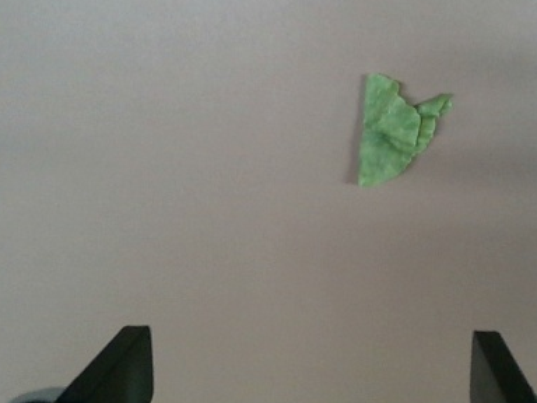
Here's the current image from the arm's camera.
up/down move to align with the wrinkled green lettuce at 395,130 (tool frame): Up: 50 millimetres.
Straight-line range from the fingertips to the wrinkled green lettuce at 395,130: 418 millimetres.
